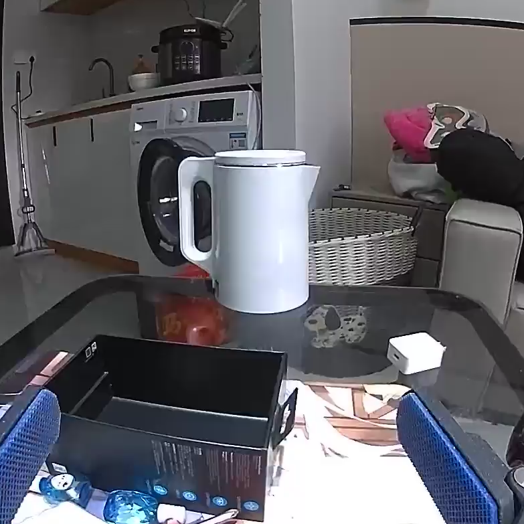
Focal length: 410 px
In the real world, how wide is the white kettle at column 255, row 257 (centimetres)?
19.4
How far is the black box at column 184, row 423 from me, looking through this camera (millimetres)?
348
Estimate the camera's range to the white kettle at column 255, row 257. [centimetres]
56.3
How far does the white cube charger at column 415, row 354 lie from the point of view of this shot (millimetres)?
413
